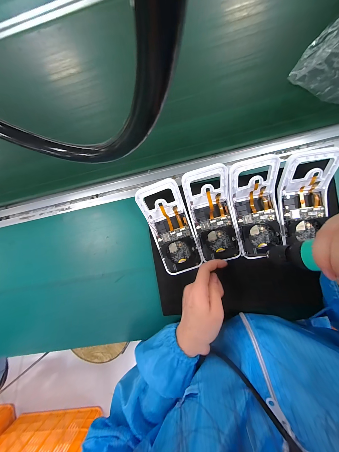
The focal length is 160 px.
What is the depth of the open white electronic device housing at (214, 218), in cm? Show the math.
Edges: (204, 167), (217, 259)
Physical span ~ 17.0 cm
Span in the image = sqrt((217 - 204)**2 + (259 - 167)**2) = 93 px
Depth = focal length * physical span / span in the image = 160 * 17.0 / 93 = 29.2 cm
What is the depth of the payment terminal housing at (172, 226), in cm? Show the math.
Edges: (153, 183), (187, 271)
Physical span ~ 17.8 cm
Span in the image = sqrt((187 - 153)**2 + (271 - 183)**2) = 94 px
Depth = focal length * physical span / span in the image = 160 * 17.8 / 94 = 30.3 cm
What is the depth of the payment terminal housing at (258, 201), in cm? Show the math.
Edges: (255, 157), (256, 258)
Physical span ~ 18.0 cm
Span in the image = sqrt((256 - 255)**2 + (258 - 157)**2) = 101 px
Depth = focal length * physical span / span in the image = 160 * 18.0 / 101 = 28.5 cm
